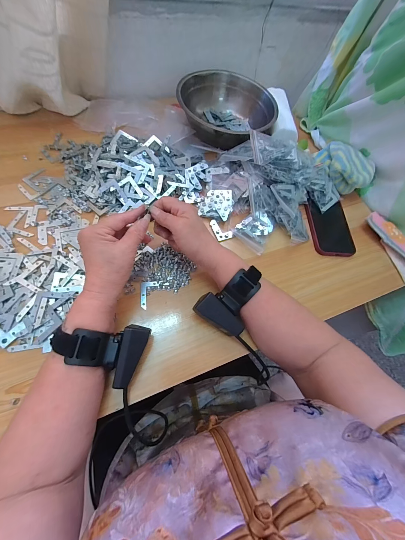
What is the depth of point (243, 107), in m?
0.451
